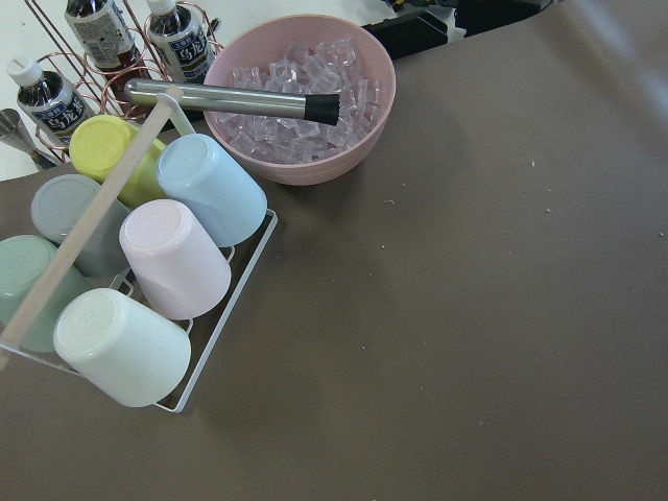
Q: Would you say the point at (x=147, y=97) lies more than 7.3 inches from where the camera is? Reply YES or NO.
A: YES
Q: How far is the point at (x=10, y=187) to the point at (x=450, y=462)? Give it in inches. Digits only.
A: 23.1
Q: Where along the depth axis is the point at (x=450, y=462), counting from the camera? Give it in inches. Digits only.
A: 16.9
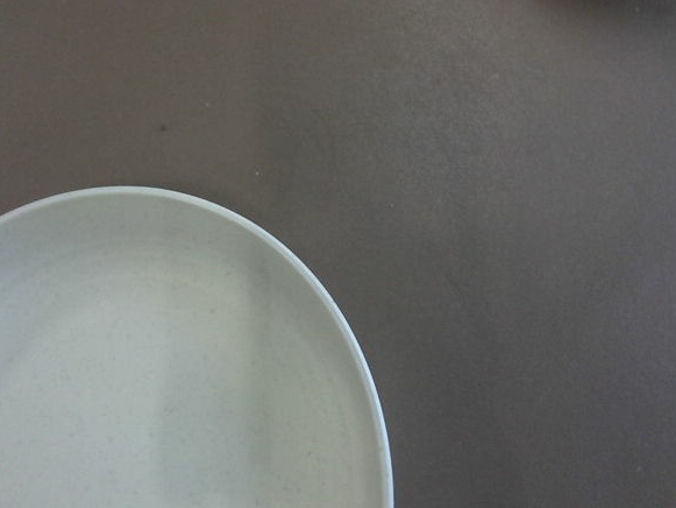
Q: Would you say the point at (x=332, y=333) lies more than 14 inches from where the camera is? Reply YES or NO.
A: NO
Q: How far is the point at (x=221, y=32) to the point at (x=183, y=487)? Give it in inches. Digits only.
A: 7.3
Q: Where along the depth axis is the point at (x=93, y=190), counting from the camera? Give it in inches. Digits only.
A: 7.8
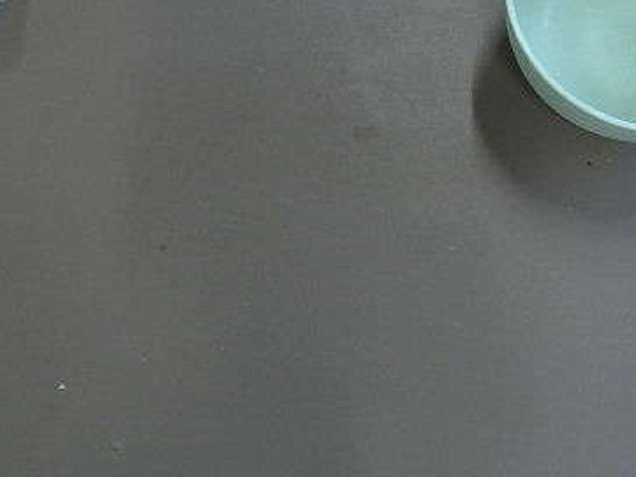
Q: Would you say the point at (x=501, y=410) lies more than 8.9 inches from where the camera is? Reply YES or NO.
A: YES
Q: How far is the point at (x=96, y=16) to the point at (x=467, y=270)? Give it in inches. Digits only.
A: 9.0
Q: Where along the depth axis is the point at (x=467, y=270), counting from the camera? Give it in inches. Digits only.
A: 15.1
